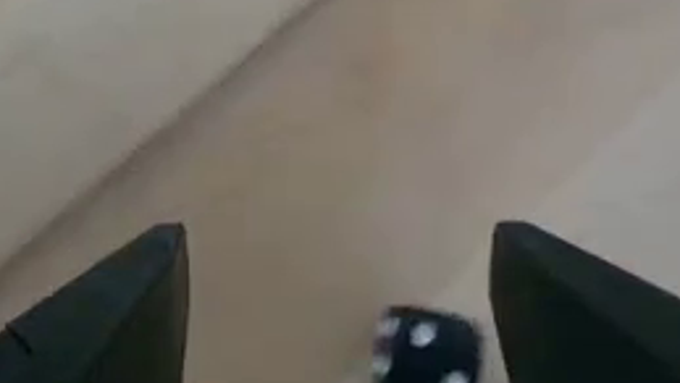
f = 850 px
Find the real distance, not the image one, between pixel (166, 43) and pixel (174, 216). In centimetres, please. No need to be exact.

about 3 cm

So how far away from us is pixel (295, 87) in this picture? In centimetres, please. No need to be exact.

about 15 cm

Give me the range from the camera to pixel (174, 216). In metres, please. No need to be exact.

about 0.14 m

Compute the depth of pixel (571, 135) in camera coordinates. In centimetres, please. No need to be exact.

about 16 cm

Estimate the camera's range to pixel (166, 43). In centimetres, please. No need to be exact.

about 14 cm

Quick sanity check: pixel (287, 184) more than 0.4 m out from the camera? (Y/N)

N

